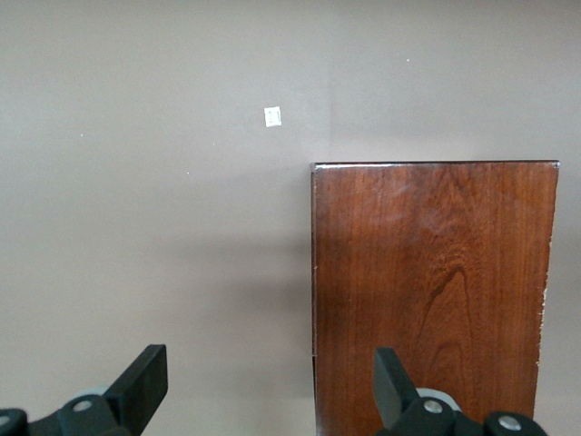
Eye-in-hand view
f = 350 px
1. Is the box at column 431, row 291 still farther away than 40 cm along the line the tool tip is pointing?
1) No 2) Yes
1
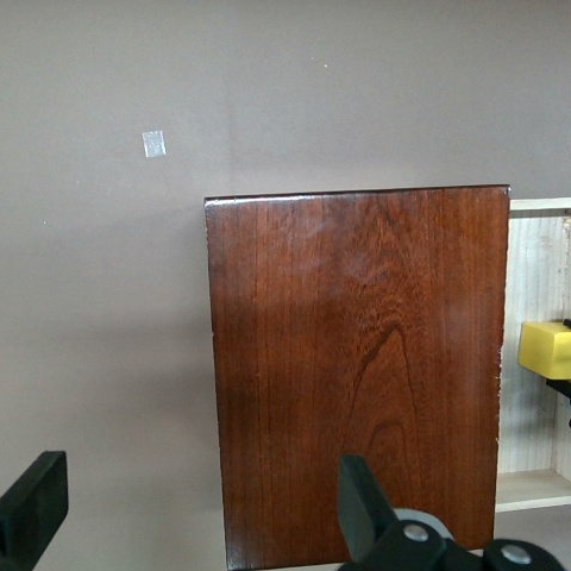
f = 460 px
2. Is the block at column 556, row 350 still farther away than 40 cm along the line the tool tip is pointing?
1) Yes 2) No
2
